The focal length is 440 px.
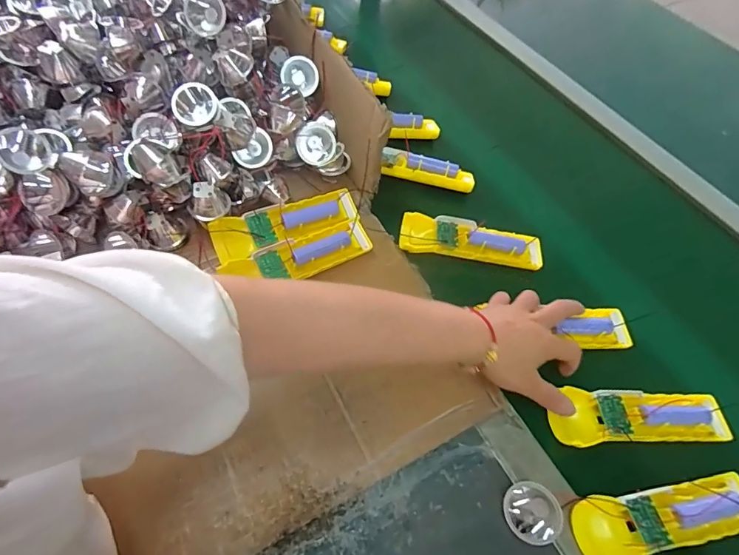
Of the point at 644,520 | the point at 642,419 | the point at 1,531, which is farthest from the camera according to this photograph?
the point at 642,419

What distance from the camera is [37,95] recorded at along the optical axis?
0.41 meters

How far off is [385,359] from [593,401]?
0.722ft

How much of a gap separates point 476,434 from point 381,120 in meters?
0.31

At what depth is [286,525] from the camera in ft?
1.13

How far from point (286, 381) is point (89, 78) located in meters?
0.35

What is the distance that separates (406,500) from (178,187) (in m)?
0.36

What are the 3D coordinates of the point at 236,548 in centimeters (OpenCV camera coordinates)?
(-10.2, 20.6, 33.0)

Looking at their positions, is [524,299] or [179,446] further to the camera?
[524,299]

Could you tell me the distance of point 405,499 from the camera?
14.37 inches

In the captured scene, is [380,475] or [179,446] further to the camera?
[380,475]

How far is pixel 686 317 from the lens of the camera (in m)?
0.54

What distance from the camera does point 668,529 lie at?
1.119 ft

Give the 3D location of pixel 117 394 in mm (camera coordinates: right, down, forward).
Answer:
(-117, 54, 198)

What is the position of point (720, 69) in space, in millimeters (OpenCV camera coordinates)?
(608, -360, 780)

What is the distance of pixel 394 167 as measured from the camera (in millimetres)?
543

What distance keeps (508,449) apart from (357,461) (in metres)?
0.14

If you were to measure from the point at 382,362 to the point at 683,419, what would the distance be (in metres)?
0.28

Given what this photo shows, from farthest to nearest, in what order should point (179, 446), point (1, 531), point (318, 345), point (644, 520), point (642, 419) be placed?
point (642, 419)
point (644, 520)
point (318, 345)
point (179, 446)
point (1, 531)

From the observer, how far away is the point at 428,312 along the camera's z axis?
339 mm

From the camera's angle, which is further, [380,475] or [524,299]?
[524,299]

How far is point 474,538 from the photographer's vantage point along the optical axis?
354 mm

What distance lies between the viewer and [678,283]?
1.814 ft
